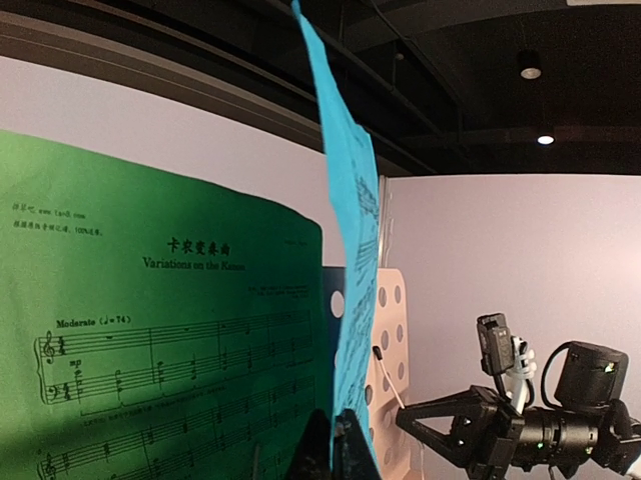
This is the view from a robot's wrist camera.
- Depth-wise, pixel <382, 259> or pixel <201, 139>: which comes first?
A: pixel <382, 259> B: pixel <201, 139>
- B
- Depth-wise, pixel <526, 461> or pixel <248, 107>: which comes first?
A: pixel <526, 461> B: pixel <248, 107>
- A
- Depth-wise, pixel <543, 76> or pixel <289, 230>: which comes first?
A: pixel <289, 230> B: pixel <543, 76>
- A
